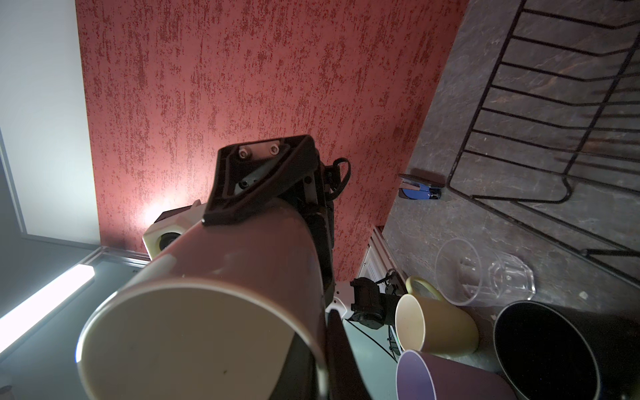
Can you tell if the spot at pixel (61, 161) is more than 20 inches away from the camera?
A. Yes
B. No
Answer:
A.
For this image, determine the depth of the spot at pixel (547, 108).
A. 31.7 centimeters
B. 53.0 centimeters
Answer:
A.
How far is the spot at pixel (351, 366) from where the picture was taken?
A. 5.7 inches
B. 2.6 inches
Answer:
B.
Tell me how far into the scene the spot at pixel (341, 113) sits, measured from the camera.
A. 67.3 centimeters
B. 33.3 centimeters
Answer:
A.
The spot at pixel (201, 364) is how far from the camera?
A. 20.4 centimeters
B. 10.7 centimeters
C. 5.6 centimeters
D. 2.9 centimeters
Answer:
B.
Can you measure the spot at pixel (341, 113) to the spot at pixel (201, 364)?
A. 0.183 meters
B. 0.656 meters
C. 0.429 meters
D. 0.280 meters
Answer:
B.
